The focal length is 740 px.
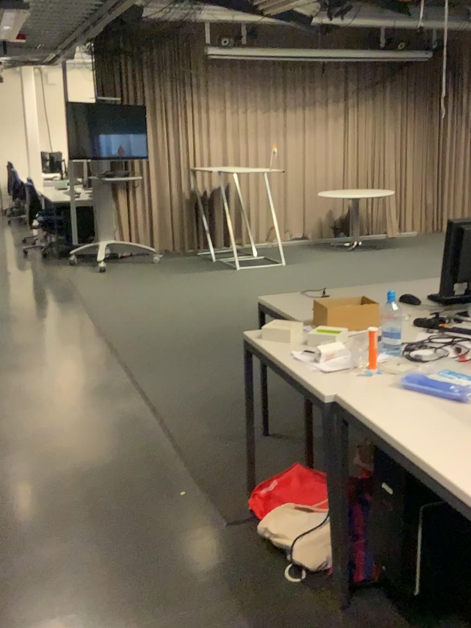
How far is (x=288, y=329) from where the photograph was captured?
2.98 metres

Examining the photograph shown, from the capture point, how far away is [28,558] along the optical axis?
2.80 meters

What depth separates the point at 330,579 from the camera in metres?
2.53

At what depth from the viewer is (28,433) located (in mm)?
3939

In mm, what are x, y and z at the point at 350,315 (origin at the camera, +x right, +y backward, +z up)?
(487, -3111, -5)

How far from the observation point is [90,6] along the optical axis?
3.68m

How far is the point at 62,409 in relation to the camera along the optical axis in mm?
4264

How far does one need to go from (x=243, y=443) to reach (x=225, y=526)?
58 cm

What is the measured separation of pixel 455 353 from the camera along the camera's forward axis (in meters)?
2.63

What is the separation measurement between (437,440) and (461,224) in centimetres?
137

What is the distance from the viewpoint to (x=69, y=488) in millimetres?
3323

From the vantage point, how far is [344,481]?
2350 mm

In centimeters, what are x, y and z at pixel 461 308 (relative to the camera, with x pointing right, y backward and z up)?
(95, -307, 2)

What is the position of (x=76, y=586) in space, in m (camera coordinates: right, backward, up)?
(-0.54, -2.63, -0.93)
